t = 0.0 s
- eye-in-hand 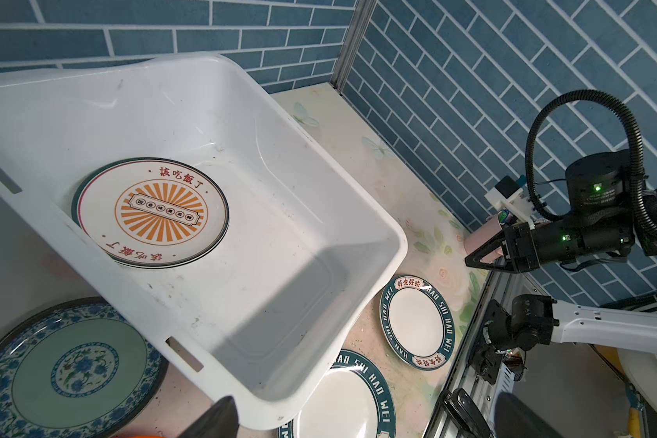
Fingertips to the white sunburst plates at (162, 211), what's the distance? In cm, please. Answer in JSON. {"result_cm": 43.0}
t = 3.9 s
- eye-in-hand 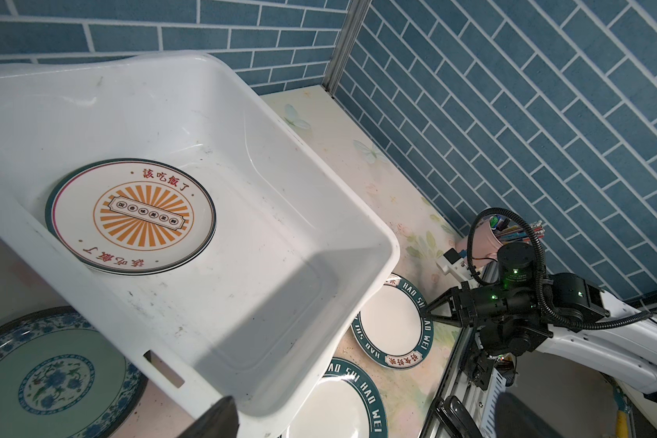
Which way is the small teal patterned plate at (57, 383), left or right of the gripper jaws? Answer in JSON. {"result": "left"}
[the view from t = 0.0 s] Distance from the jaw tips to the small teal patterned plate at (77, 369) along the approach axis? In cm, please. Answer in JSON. {"result_cm": 15.1}
